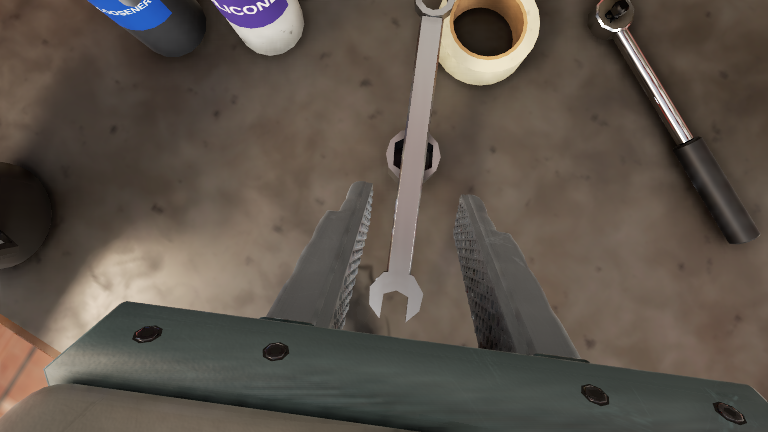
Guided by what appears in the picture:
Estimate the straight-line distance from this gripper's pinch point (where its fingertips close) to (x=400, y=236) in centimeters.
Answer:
8.8

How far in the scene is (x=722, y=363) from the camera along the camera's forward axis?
35.2 centimetres

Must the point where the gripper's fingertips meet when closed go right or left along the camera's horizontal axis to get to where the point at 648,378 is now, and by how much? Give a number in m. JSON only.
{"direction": "right", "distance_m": 0.035}

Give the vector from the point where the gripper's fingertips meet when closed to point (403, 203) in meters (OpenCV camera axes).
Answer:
(-0.001, -0.006, 0.087)

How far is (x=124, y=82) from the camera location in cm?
36.9

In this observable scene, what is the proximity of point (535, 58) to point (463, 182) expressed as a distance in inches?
5.40

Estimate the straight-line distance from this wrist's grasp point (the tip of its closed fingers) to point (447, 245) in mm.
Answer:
161

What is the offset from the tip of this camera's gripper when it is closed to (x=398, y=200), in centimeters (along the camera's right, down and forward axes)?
(-0.5, -0.8, 8.7)

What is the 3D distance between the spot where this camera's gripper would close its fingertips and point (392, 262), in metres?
0.094

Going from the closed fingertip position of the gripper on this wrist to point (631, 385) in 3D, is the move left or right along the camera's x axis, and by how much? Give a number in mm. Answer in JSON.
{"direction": "right", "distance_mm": 31}

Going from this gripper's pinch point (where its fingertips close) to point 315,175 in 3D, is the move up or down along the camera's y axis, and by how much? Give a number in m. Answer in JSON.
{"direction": "up", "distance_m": 0.034}

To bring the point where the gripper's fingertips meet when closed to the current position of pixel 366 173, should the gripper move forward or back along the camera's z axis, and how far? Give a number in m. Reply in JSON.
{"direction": "forward", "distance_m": 0.155}

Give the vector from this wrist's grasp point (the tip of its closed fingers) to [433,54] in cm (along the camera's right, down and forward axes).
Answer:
(2.2, -12.2, 9.2)

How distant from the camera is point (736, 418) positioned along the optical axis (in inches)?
2.67

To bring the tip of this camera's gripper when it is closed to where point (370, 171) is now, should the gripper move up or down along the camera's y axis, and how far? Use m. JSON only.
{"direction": "up", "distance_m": 0.038}

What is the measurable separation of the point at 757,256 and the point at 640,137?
15.3cm

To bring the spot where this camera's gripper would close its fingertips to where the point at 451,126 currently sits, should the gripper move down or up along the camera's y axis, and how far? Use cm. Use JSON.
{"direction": "up", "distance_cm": 8.1}

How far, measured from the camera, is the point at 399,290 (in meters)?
0.291

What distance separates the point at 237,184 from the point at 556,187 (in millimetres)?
300

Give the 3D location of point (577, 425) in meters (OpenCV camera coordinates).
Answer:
(0.032, 0.034, 0.063)
